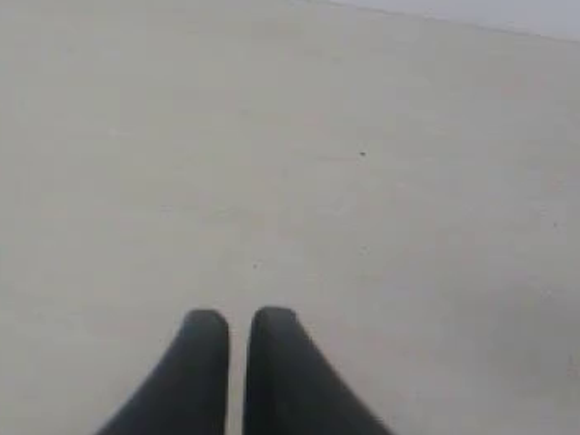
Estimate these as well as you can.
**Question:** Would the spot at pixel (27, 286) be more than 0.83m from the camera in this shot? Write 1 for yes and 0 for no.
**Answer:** 0

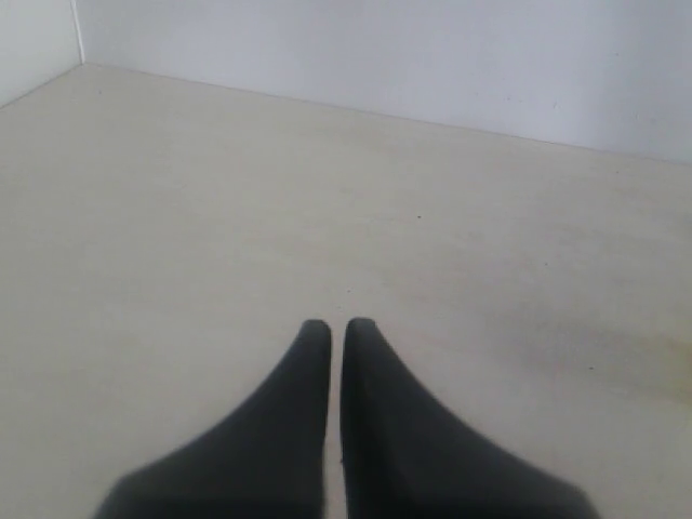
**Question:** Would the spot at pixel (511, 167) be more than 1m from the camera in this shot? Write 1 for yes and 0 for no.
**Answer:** 0

